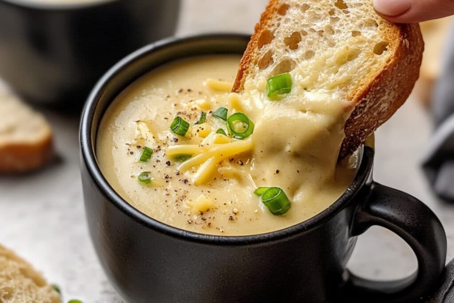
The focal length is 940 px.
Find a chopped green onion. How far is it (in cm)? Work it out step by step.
Pixel: (276, 201)
Edges: (262, 187), (287, 210)
Span in the image = √((287 − 262)² + (210 − 187)²) = 34 px
Physical span ≈ 1.2 cm
Distance = focal length × physical span / span in the image = 940 × 1.2 / 34 = 33.2 cm
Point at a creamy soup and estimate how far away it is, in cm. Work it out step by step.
Pixel: (216, 158)
Edges: (98, 135), (354, 166)
Span in the image = √((354 − 98)² + (166 − 135)²) = 258 px
Physical span ≈ 9.3 cm
Distance = focal length × physical span / span in the image = 940 × 9.3 / 258 = 33.9 cm
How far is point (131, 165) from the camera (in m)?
0.35
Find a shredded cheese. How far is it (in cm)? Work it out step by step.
Pixel: (208, 154)
Edges: (167, 156), (252, 141)
Span in the image = √((252 − 167)² + (156 − 141)²) = 86 px
Physical span ≈ 3.1 cm
Distance = focal length × physical span / span in the image = 940 × 3.1 / 86 = 33.9 cm
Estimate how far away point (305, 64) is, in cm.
34.6
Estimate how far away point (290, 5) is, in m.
0.36
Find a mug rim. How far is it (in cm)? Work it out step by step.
Pixel: (170, 229)
Edges: (83, 113), (326, 220)
Span in the image = √((326 − 83)² + (220 − 113)²) = 266 px
Physical span ≈ 9.3 cm
Distance = focal length × physical span / span in the image = 940 × 9.3 / 266 = 32.9 cm
